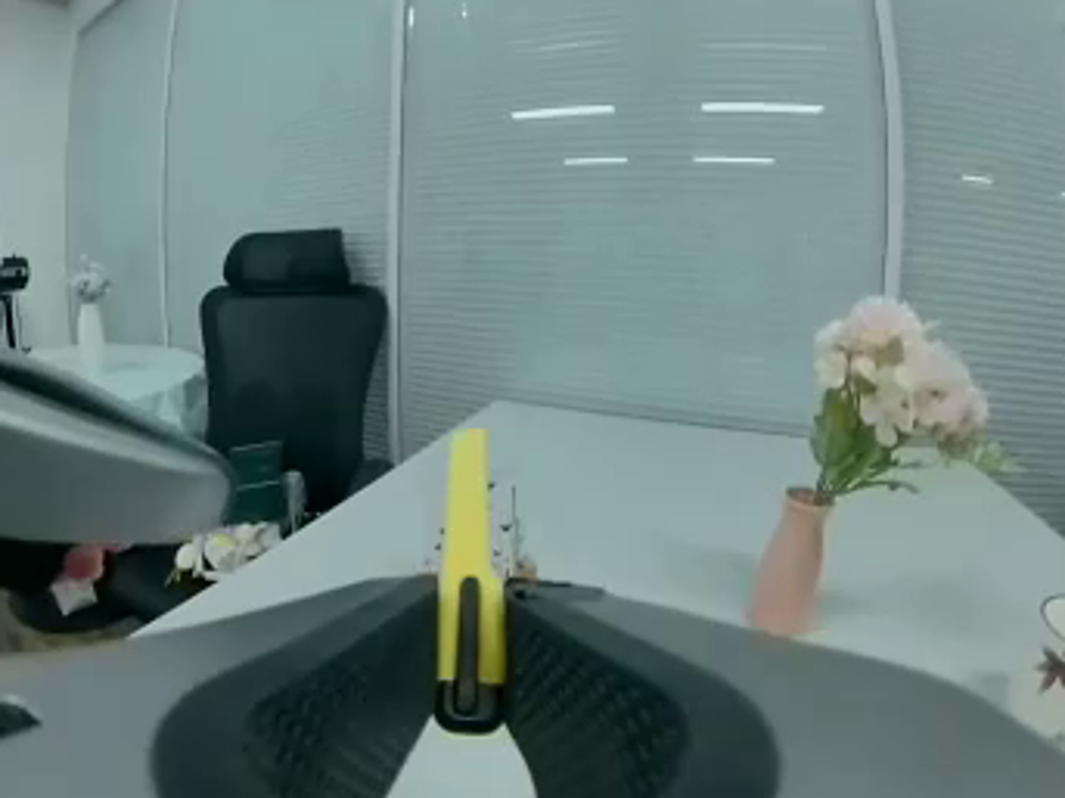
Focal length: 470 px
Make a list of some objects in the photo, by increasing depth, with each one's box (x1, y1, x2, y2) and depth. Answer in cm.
- pink vase: [748, 487, 832, 637], 34.3 cm
- white round table: [31, 342, 208, 438], 119.1 cm
- black office chair: [202, 230, 385, 512], 119.8 cm
- white vase: [78, 301, 106, 373], 122.4 cm

